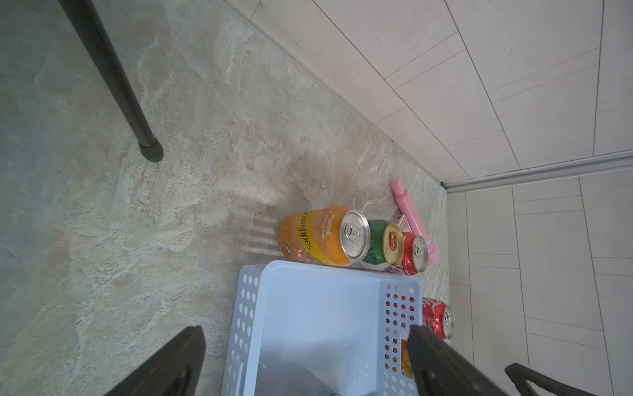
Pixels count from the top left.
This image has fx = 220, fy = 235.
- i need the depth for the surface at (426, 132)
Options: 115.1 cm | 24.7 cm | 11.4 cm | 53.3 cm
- 53.3 cm
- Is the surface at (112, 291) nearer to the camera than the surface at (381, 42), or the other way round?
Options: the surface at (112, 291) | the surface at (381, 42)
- the surface at (112, 291)
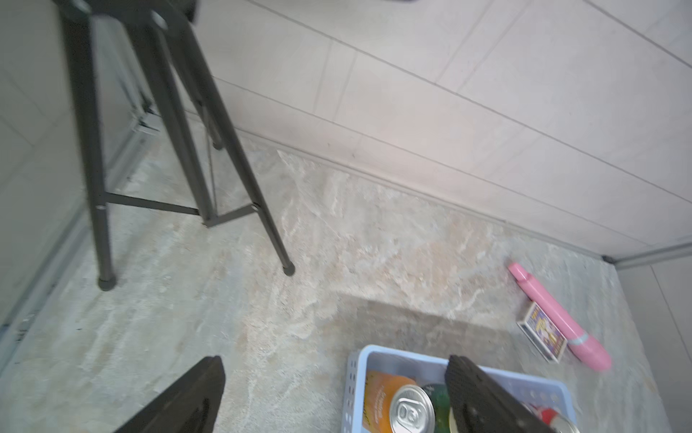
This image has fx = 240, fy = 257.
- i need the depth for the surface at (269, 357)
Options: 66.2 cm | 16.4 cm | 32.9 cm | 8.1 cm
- 32.9 cm
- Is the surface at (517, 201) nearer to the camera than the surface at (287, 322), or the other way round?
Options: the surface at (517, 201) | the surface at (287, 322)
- the surface at (287, 322)
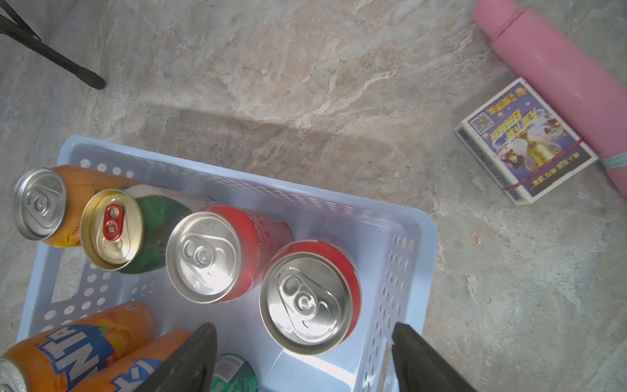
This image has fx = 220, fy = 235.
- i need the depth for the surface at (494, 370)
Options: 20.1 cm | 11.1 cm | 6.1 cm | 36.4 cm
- 20.1 cm
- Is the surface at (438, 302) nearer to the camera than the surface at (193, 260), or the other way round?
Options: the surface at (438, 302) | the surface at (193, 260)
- the surface at (193, 260)
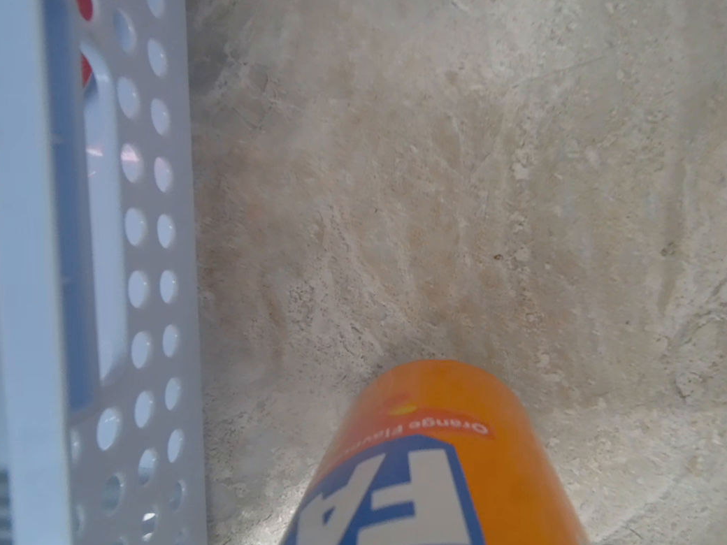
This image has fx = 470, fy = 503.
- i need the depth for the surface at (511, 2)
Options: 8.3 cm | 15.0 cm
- 15.0 cm
